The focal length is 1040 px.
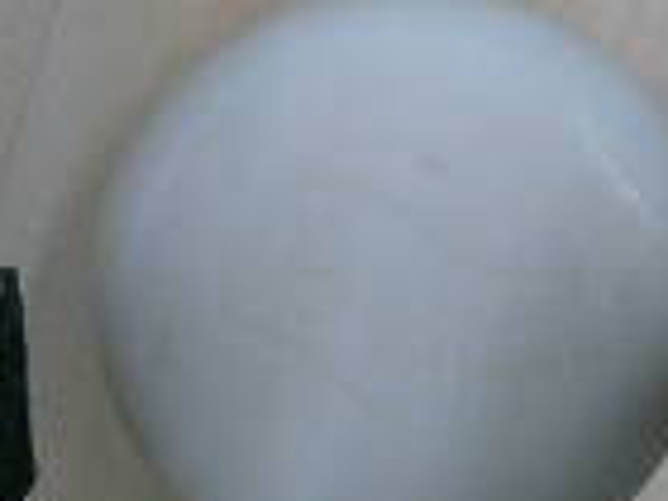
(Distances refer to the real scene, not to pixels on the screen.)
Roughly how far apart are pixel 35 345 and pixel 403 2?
2.77 inches

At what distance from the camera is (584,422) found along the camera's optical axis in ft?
0.336

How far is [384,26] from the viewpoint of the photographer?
10.1 centimetres

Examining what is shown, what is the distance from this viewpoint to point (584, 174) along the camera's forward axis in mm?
100

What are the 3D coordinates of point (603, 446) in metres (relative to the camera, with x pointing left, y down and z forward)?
(-0.027, 0.019, 0.103)

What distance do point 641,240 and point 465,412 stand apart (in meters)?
0.024

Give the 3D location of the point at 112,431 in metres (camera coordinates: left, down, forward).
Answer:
(0.030, 0.025, 0.141)

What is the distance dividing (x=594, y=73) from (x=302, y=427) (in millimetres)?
45

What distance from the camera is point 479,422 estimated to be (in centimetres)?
10.2

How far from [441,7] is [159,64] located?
1.83 inches

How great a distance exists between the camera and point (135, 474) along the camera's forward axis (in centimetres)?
14.1

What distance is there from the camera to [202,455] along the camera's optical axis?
0.104 meters

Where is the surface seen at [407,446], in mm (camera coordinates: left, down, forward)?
(-7, 19, 103)

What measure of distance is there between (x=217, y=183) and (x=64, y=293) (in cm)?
4.7

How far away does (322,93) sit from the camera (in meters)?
0.100

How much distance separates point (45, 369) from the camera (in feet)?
0.459

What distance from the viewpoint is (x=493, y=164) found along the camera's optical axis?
0.327 feet

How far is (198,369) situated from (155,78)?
0.049 m
